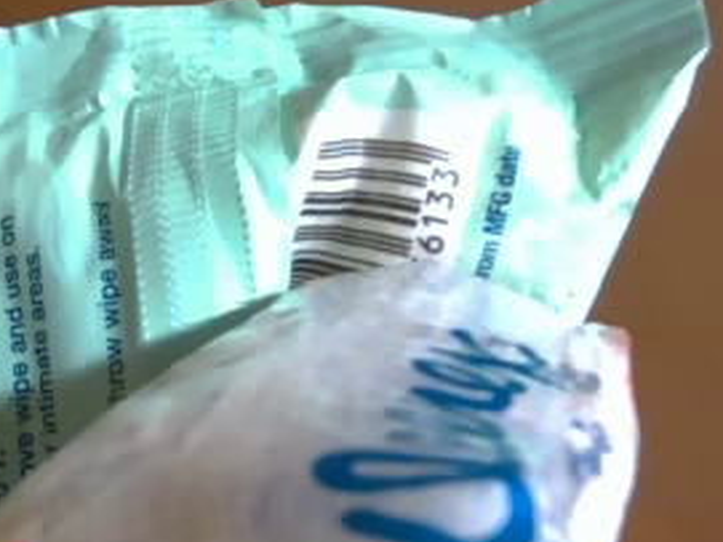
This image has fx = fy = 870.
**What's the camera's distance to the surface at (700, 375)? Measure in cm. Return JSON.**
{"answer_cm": 74.6}

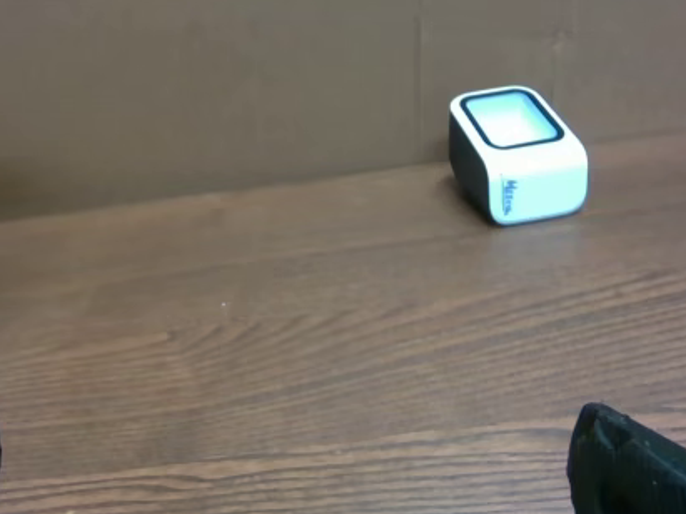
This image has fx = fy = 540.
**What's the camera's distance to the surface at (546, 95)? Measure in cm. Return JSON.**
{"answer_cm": 61.8}

